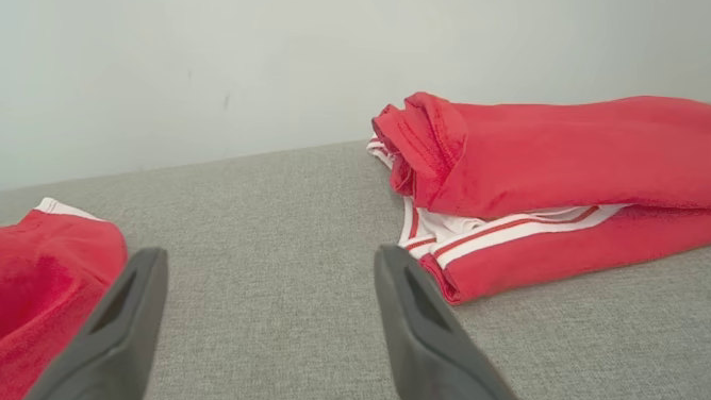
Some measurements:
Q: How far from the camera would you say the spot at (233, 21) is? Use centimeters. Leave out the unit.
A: 48.8
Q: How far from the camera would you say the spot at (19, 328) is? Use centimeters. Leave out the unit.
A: 18.0
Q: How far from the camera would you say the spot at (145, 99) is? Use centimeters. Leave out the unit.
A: 51.7
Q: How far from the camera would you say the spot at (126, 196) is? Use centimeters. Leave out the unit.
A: 35.6
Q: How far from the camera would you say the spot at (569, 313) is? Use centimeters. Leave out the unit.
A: 22.8
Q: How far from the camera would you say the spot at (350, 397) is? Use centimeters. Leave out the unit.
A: 19.9
